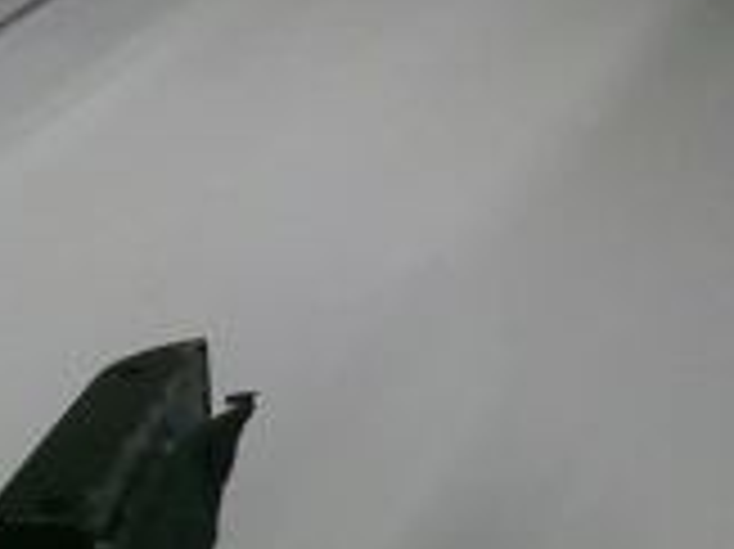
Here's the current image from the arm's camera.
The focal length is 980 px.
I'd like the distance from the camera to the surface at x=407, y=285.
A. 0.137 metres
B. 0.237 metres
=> B. 0.237 metres
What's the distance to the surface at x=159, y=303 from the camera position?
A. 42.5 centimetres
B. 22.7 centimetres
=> B. 22.7 centimetres
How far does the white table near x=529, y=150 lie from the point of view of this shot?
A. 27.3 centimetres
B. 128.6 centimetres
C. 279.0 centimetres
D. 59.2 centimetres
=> A. 27.3 centimetres
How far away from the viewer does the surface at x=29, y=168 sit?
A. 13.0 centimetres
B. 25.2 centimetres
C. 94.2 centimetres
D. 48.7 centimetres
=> B. 25.2 centimetres
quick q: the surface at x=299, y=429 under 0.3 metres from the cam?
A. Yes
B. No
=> A. Yes
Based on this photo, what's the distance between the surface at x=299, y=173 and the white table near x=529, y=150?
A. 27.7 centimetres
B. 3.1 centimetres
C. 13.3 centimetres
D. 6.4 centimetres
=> D. 6.4 centimetres
